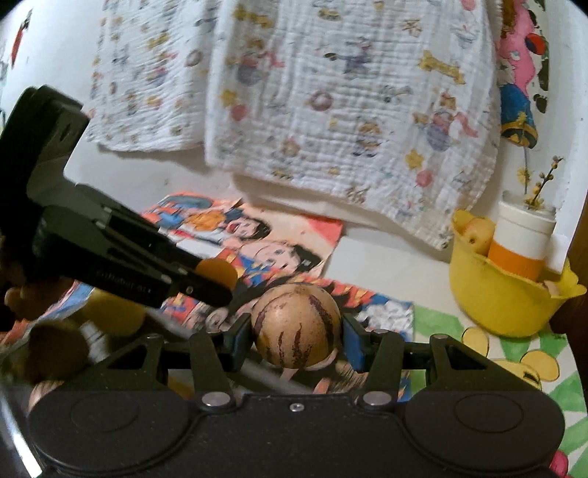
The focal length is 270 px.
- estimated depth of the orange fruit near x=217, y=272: 20.8 cm
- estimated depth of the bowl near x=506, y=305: 23.4 cm
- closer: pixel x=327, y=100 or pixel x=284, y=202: pixel x=327, y=100
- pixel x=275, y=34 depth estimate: 33.8 cm
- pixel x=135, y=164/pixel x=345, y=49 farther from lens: pixel x=135, y=164
